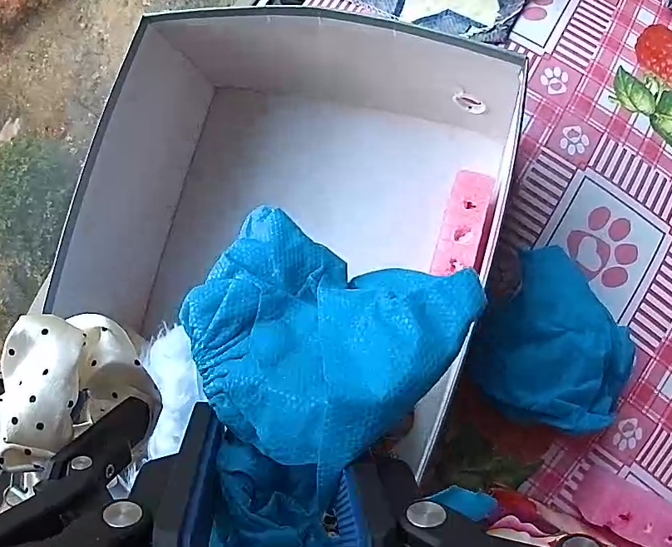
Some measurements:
For pixel (540,30) and pixel (326,266), how much farther from the camera is the first? Roughly is fine. -> Looks like 164 mm.
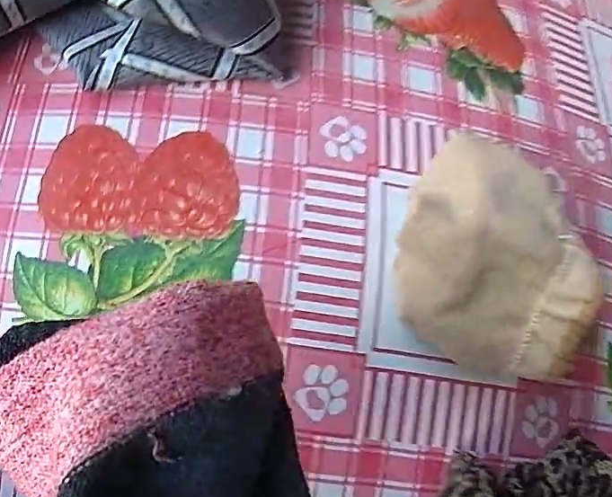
For pixel (239,173) and pixel (152,473), how much farther from the camera is the first? Roughly is fine. -> Looks like 134 mm.
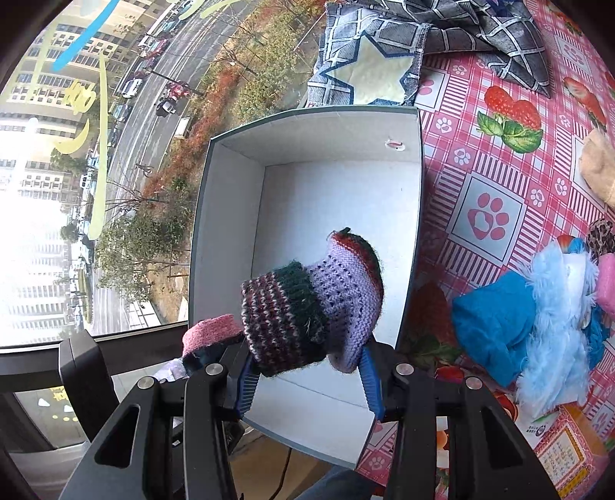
For pixel (488,252) and pixel (348,304), how much farther from the camera is the first? Roughly is fine. -> Looks like 85 mm.
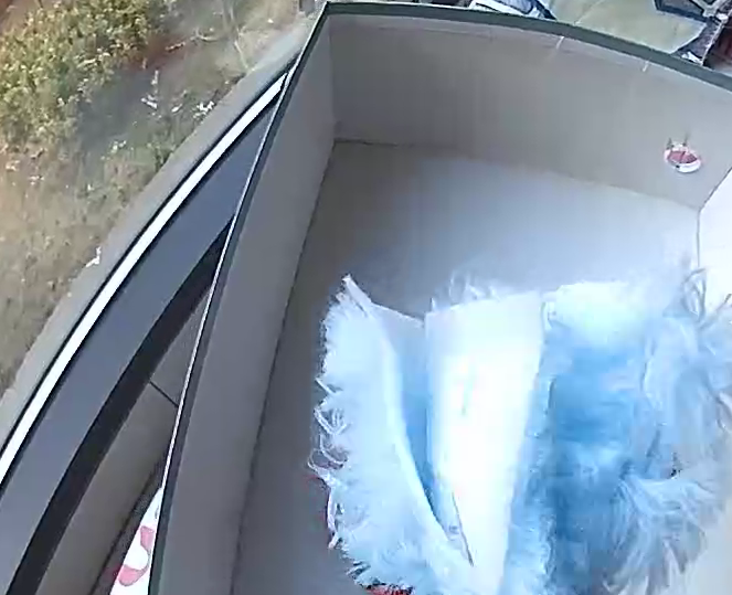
For pixel (636,234) and pixel (713,548), how much farther from the camera is the first? Roughly is fine. -> Looks like 96 mm.
